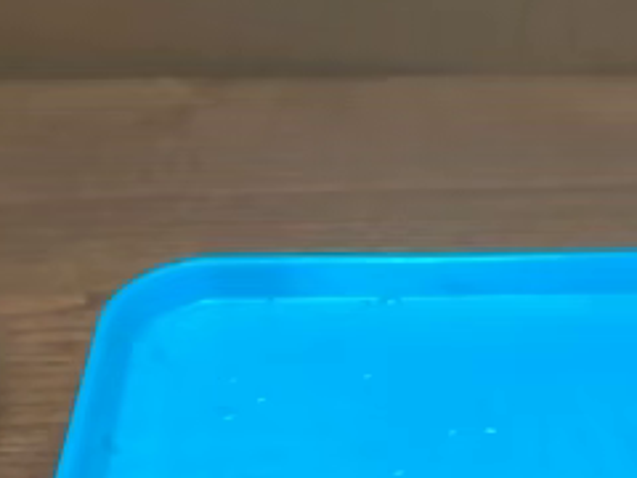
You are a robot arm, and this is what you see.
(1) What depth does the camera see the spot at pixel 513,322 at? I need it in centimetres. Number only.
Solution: 37.9
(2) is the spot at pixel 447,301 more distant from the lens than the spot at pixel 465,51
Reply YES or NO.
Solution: NO
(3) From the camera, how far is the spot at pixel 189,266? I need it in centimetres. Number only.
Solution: 38.7
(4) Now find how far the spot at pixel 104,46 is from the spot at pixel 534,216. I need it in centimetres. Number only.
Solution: 32.4
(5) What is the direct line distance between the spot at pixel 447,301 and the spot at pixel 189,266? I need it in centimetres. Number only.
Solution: 11.6
